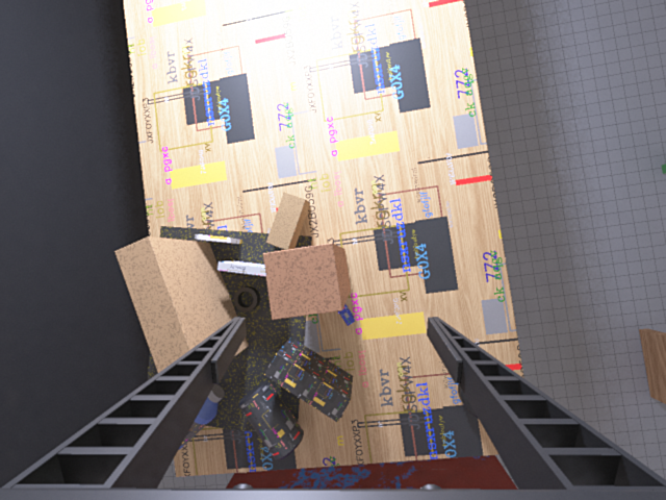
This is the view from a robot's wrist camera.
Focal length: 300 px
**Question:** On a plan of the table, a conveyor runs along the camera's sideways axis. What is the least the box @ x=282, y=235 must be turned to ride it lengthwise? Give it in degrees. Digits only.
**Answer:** 70

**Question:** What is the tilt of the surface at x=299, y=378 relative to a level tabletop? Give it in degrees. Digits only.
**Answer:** 0

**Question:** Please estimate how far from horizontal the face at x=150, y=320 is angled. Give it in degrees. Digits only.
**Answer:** 0

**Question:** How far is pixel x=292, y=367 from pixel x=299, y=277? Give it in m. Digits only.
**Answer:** 0.21

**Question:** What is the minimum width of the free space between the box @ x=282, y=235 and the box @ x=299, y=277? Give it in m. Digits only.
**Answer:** 0.02

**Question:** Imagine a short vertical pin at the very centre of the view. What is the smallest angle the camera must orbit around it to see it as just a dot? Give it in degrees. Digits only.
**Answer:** 6

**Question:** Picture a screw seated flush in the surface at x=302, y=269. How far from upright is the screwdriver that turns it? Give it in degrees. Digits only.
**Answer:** 0

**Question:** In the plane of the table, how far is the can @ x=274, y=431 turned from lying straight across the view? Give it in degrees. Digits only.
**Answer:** 53

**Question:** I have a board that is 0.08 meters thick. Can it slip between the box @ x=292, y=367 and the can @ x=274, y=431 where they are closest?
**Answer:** no

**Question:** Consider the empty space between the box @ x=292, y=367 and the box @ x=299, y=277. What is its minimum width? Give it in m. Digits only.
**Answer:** 0.09

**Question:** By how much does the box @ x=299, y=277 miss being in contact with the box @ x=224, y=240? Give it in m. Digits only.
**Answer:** 0.13

